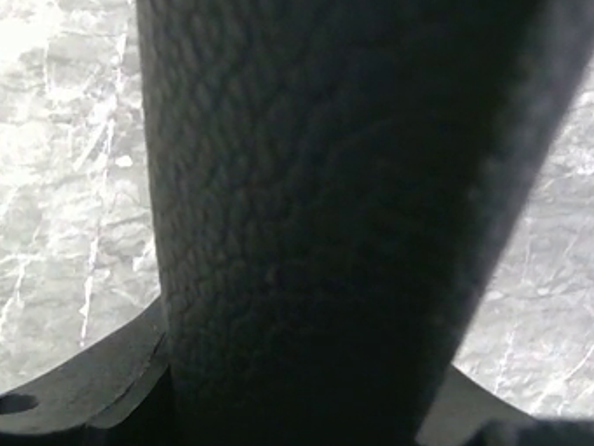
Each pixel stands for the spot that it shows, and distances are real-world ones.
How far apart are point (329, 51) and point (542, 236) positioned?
0.425 m

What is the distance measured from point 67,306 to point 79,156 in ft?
0.272

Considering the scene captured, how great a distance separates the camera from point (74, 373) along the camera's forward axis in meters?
0.089

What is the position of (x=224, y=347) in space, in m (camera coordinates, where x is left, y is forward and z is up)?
(0.008, 0.073, -0.013)

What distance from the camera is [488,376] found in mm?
483

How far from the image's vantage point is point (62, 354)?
1.213 feet

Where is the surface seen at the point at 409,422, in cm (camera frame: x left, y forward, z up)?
(-0.5, 3.3, -1.0)

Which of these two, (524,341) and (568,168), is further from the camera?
(524,341)

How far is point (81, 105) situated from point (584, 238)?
13.03 inches

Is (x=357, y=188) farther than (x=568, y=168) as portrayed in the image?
No

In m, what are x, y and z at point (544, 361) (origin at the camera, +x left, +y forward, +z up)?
(-0.179, 0.496, -0.100)

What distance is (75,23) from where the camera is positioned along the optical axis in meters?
0.301

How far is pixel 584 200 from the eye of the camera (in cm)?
44.1

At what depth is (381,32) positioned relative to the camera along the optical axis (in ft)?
0.151

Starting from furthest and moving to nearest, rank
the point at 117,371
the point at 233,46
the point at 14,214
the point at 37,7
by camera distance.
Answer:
the point at 14,214, the point at 37,7, the point at 117,371, the point at 233,46

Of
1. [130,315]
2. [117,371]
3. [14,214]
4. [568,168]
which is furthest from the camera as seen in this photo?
[568,168]

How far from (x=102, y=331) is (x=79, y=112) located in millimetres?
122

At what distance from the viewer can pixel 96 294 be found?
0.361m

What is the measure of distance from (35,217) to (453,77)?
31.8 cm

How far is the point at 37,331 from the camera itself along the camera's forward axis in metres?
0.359

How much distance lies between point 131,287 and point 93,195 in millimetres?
57

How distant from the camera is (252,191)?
0.060 m

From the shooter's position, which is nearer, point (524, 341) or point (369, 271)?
point (369, 271)
